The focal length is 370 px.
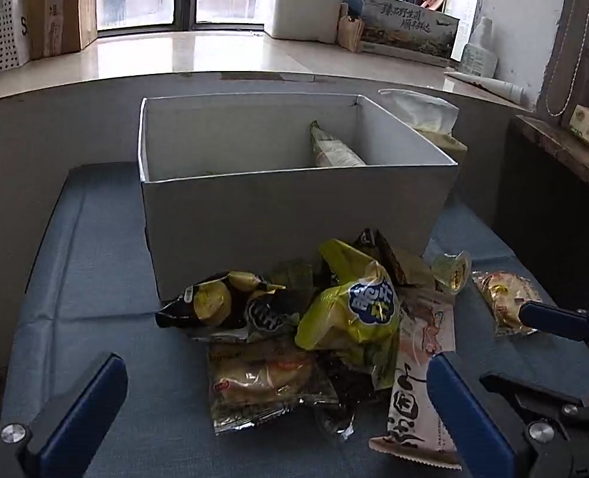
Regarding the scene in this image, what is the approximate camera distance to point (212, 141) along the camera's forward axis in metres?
0.434

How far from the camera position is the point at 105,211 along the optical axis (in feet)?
1.295

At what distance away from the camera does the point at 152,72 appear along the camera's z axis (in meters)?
0.448

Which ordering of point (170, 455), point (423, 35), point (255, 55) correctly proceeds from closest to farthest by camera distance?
point (170, 455), point (255, 55), point (423, 35)

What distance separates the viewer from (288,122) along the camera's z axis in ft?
1.497

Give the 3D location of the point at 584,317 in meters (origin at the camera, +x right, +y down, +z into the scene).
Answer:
(0.198, 0.051, 0.185)

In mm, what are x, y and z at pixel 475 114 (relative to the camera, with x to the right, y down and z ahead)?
(363, -250, 633)

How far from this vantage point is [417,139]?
379 millimetres

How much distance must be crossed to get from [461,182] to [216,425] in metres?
0.713

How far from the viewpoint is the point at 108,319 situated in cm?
27.8

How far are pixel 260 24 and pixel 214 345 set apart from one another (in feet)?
3.220

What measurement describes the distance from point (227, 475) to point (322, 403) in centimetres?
8.1

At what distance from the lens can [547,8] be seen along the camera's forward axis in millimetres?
549

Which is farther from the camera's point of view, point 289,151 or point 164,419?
point 289,151

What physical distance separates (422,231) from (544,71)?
0.621 meters

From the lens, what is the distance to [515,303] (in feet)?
1.086

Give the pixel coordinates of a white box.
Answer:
(287,207)

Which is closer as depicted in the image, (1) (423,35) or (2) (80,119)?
(2) (80,119)
